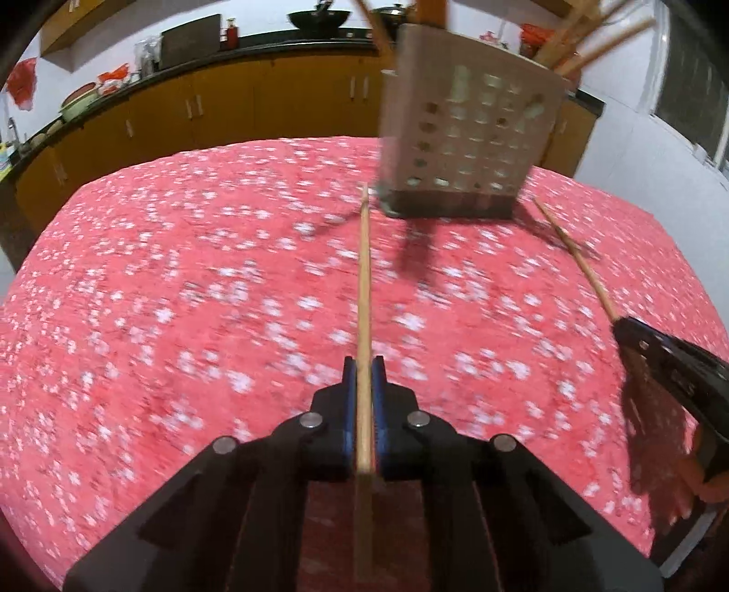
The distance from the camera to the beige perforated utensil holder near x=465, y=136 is 16 centimetres.
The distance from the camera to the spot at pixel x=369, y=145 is 30 centimetres.
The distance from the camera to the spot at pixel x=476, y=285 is 17 centimetres.
